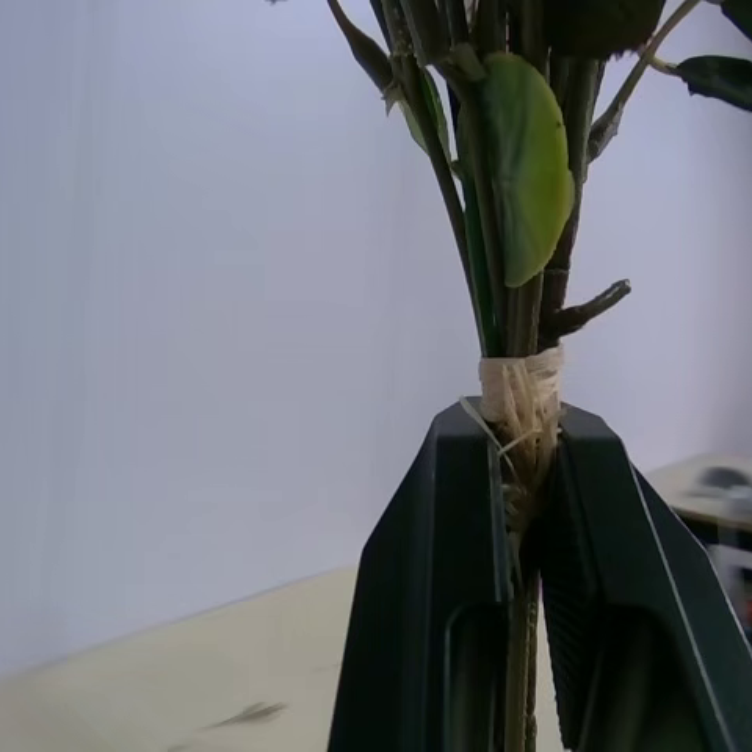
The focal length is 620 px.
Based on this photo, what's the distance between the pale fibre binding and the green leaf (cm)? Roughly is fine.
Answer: 3 centimeters
